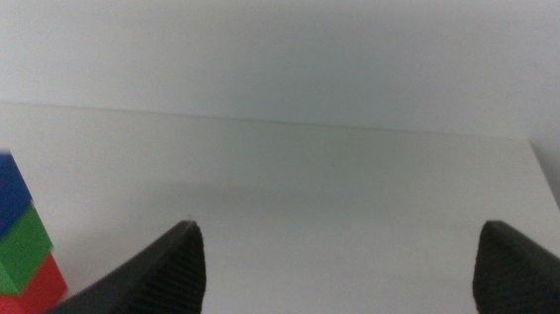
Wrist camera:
The green cube at pixel column 25, row 243: how far in front of the fingers, along the direction the hand points?
Answer:
~0.189 m
does the gripper need to shift right to line up with the green cube at pixel column 25, row 243
Answer:
nope
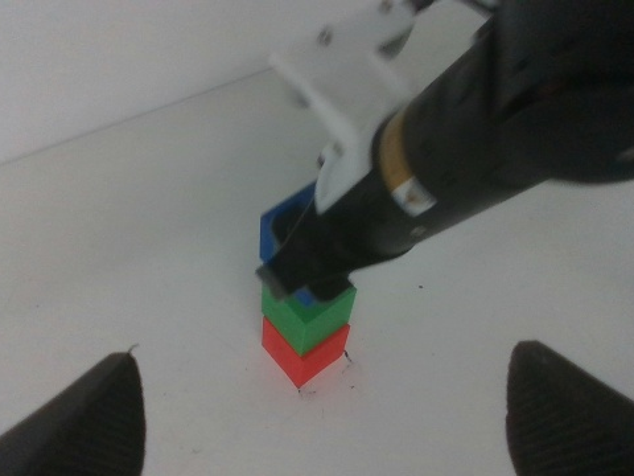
The green cube at pixel column 307, row 324: how far in front of the fingers, along the direction the hand points?
Answer:
~0.265 m
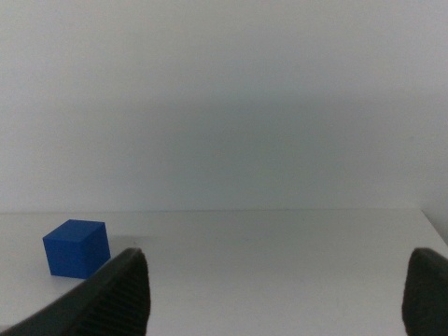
The blue cube at pixel column 77, row 246: how far in front of the fingers, along the direction the hand points?
Answer:
~0.320 m
